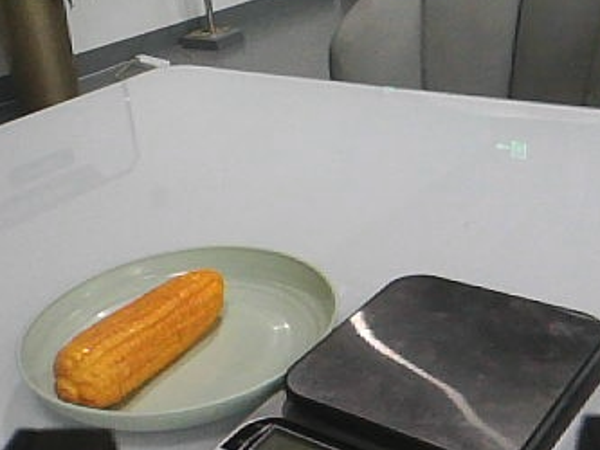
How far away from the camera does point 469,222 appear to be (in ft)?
2.303

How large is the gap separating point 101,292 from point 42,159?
37.1cm

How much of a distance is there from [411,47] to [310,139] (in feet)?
1.415

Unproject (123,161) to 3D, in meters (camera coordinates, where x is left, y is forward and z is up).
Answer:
(0.181, 0.918, 0.065)

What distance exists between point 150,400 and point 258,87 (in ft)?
2.181

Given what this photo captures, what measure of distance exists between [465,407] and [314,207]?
1.159 ft

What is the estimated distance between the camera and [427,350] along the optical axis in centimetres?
47.7

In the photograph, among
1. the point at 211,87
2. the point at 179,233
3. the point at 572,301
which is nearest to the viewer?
the point at 572,301

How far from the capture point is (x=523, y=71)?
4.100 ft

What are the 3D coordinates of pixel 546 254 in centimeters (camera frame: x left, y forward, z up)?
(-17.9, 63.8, -2.2)

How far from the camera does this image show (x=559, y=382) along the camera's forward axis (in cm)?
43.7

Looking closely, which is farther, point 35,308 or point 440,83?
point 440,83

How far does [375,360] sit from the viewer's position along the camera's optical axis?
1.548 ft

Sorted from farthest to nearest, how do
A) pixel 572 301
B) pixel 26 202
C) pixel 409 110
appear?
pixel 409 110 > pixel 26 202 > pixel 572 301

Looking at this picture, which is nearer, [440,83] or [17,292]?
[17,292]

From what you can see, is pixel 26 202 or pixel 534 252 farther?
pixel 26 202

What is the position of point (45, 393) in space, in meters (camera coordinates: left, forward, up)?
(0.146, 0.517, -0.097)

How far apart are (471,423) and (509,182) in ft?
1.261

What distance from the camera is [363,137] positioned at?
90.7cm

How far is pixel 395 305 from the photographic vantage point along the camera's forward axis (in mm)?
524

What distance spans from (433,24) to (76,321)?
2.768 feet

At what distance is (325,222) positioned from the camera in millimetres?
731

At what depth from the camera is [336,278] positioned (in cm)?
64.1
